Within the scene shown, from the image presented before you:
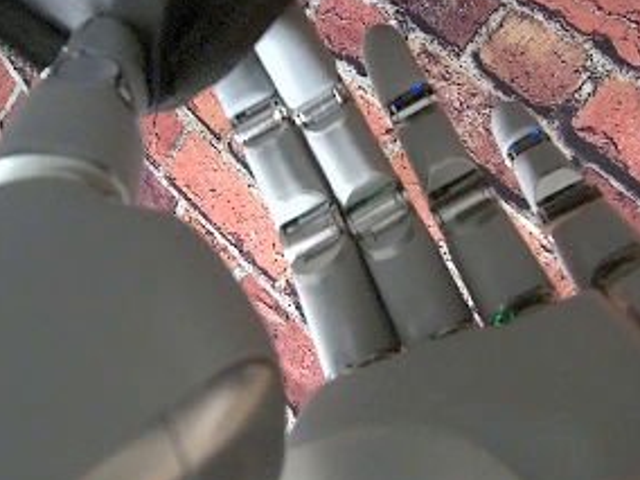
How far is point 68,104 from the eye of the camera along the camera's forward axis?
8.0cm

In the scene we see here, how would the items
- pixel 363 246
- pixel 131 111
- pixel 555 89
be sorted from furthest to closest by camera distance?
pixel 555 89
pixel 363 246
pixel 131 111

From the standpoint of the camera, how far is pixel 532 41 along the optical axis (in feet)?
1.33

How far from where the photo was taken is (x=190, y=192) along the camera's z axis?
22.32 inches

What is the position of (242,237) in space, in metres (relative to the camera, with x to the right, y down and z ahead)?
(-0.077, -0.004, 0.535)

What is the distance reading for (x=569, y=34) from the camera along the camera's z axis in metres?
0.39

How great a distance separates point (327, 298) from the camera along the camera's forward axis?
10.8 centimetres

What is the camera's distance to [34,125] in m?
0.08

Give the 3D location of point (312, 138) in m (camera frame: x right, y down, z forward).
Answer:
(-0.001, -0.022, 0.118)

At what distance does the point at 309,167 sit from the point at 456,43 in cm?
36.9

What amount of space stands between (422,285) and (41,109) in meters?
0.07

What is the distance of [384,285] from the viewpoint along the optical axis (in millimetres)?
107

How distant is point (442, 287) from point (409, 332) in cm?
1.1

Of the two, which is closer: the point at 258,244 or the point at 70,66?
the point at 70,66

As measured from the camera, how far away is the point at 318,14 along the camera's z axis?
0.50 m

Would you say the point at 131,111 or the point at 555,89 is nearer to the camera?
the point at 131,111

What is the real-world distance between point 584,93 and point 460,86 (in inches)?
4.08

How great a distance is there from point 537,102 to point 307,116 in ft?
1.14

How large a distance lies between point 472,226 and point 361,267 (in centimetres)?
2.6

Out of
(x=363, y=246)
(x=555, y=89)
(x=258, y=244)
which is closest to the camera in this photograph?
(x=363, y=246)

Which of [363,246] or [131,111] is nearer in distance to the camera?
[131,111]

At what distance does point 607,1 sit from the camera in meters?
0.38

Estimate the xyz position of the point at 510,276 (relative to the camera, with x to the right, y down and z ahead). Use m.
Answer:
(0.040, 0.007, 0.100)
